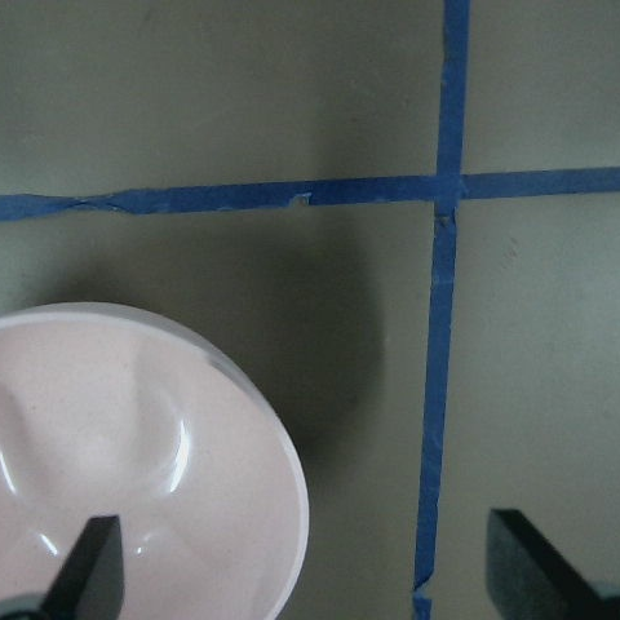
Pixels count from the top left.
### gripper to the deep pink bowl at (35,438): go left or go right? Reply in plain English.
For alignment with the deep pink bowl at (35,438), the direction of travel is left.

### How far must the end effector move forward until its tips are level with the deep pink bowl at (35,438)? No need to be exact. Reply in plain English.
Along the tool axis, the deep pink bowl at (35,438) sits beyond the tool tip by 4 inches.

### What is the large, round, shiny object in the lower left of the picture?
It is a pale pink bowl.

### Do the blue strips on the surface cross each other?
Yes, they cross.

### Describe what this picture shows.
A pale pink bowl sits on a dull grey-brown surface, partly cut off by the left and bottom edges. Strips of blue tape cross on the surface, and the bowl casts a soft shadow. Two dark gripper fingers show at the bottom of the view.

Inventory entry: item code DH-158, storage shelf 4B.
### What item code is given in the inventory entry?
The item code is DH-158.

